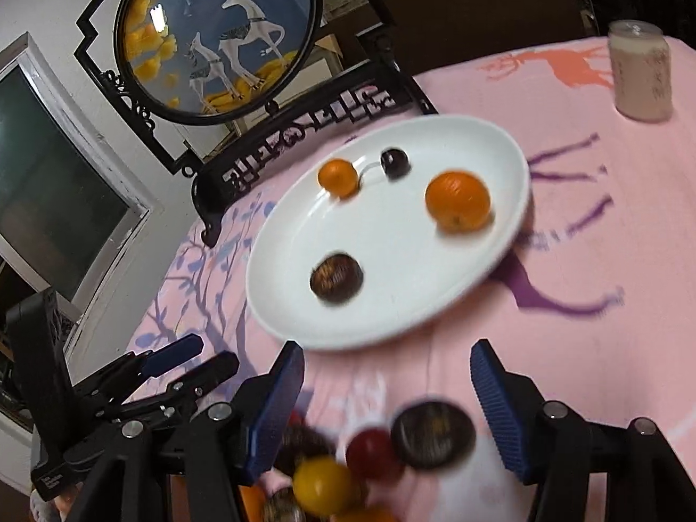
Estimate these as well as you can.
**Question:** Is the dark fruit located at 339,277 too wide for a 7 cm grip? Yes or no?
**Answer:** No.

**Question:** If the white plate located at 416,269 had to go to where the dark fruit located at 339,277 is, what would the move be in the camera's left/right, up/down and forward/back directions? Answer in centimetres. Roughly is fine. Count right and up and forward as positive.
**Answer:** (-5, -1, 0)

